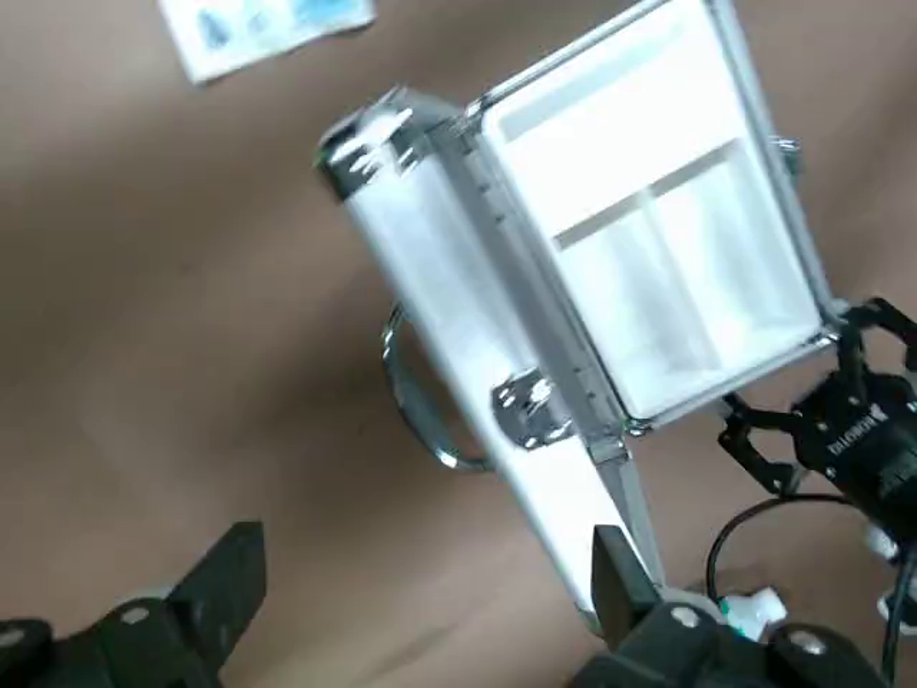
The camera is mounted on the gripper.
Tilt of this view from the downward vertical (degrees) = 15
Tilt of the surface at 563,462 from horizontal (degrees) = 19
